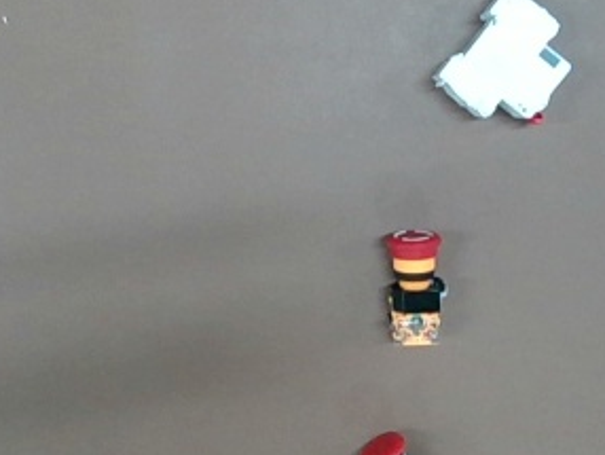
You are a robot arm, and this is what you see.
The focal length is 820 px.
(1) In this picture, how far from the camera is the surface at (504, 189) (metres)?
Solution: around 0.580 metres
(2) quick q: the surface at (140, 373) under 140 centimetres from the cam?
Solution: yes
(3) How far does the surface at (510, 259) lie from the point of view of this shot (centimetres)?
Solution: around 58.6 centimetres
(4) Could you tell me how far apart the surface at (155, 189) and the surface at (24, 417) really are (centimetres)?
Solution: around 20.2 centimetres
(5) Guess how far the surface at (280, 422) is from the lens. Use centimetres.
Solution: around 60.7 centimetres
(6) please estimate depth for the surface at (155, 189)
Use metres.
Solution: around 0.586 metres
